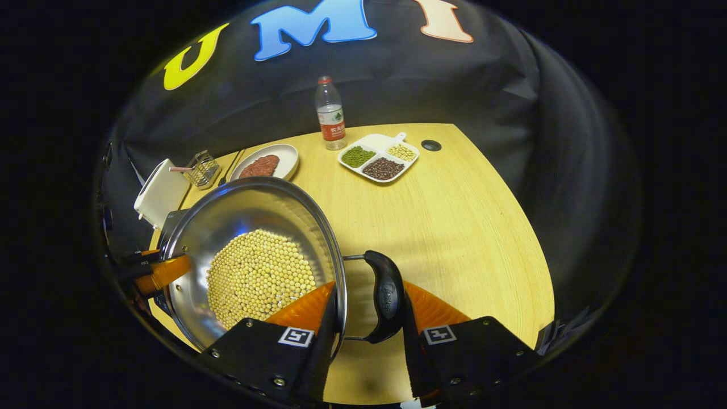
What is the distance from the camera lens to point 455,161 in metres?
0.390

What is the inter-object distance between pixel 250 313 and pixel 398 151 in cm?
44.8

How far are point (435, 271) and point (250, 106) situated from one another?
2.250 feet

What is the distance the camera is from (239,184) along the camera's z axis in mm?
192

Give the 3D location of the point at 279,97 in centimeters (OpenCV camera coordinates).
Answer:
(-25.6, -38.2, 40.9)

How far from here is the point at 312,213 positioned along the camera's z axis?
16.1 cm

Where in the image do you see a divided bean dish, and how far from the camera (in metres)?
(379, 157), 0.405 metres

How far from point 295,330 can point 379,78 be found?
591mm

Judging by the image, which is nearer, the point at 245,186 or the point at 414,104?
the point at 245,186

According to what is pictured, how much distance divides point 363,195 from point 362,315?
0.802 ft

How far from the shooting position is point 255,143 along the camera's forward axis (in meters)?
0.537

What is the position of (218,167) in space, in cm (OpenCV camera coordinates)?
(-49.2, -15.7, 45.4)

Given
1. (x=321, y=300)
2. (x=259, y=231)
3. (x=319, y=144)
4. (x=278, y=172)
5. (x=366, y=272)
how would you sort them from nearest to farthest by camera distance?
(x=321, y=300) → (x=259, y=231) → (x=366, y=272) → (x=278, y=172) → (x=319, y=144)

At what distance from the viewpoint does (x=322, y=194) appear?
14.62 inches

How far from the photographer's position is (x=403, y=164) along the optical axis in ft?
1.236

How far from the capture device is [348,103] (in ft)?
1.506

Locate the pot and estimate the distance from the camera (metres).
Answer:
(245, 211), 0.211 metres

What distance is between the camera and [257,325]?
0.191 feet

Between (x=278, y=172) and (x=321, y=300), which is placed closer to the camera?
(x=321, y=300)
